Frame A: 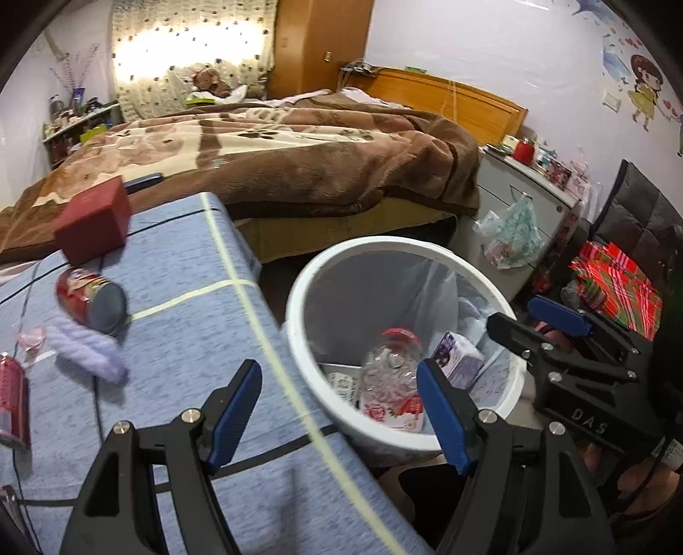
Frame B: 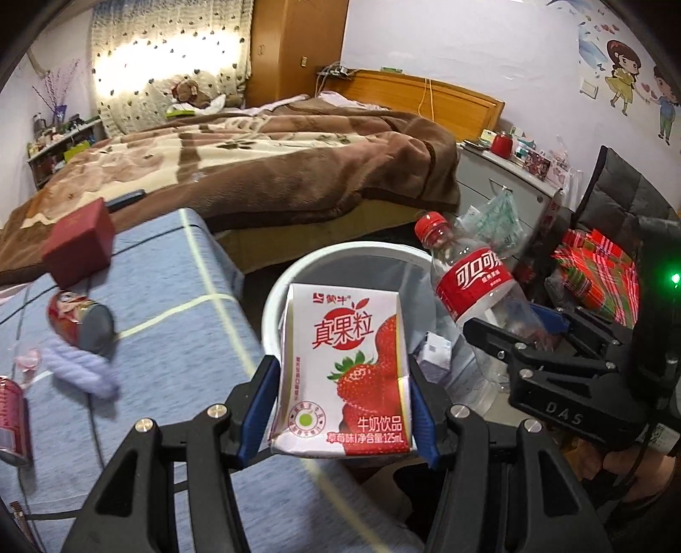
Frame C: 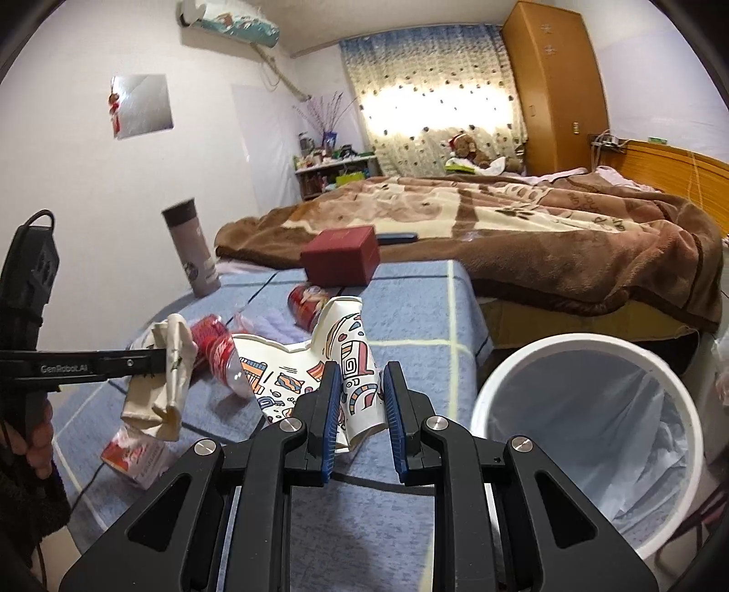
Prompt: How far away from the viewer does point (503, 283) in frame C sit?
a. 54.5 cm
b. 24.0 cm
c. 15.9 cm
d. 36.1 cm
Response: a.

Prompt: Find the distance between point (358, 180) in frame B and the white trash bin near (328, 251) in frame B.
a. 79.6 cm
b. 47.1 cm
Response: b.

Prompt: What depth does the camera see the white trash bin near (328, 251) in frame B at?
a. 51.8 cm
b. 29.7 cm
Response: b.

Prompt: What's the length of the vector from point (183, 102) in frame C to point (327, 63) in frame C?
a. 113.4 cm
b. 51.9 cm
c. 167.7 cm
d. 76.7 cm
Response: c.

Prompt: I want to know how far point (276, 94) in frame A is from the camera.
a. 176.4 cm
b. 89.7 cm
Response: a.

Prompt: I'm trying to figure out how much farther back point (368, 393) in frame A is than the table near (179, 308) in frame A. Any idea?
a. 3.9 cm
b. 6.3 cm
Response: b.

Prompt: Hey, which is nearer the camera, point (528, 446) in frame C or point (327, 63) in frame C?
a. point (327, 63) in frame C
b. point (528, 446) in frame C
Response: b.

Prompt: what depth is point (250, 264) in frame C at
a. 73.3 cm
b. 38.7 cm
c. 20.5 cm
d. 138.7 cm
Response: a.

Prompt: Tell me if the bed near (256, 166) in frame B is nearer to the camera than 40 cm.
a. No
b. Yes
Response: a.

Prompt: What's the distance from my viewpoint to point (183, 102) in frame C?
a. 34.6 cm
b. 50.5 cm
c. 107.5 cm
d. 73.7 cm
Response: c.

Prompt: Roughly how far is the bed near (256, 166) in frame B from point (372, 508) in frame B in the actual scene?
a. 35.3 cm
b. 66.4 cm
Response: b.

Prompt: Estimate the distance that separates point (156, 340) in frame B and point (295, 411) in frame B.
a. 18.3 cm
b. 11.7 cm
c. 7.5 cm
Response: a.

